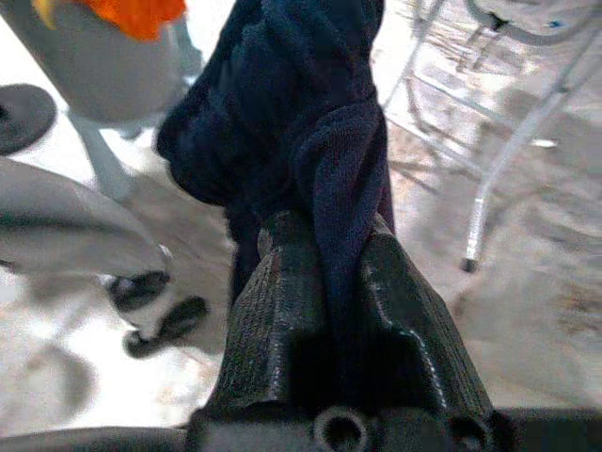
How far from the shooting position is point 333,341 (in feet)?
0.20

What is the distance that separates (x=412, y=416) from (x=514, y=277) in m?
1.02

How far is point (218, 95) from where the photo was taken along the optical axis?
104mm

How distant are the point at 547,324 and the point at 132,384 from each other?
0.94m

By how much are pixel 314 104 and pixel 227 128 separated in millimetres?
30

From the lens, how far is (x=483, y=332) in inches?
34.17

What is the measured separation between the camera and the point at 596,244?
3.268ft

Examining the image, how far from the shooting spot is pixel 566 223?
102.1cm

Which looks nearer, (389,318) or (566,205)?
(389,318)

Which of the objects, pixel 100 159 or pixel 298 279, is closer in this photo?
pixel 298 279

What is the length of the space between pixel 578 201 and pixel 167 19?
44.12 inches

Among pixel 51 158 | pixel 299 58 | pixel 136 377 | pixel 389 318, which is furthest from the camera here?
pixel 51 158

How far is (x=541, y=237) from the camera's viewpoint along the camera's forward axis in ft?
3.26

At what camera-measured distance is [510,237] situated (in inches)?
38.89

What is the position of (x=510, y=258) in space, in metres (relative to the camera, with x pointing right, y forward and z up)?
(0.532, 0.957, -0.092)

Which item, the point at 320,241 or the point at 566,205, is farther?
the point at 566,205

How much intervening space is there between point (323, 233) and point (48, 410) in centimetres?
92.9

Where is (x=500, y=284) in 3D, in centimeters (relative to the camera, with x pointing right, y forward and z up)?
(49.0, 92.3, -15.3)

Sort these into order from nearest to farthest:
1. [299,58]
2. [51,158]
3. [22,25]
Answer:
[299,58]
[22,25]
[51,158]

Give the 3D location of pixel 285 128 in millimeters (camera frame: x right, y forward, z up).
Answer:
(-3, 90, 22)

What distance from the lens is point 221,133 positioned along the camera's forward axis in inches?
4.12

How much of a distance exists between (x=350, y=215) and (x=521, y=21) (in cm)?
88.2

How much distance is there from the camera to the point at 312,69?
8.0cm
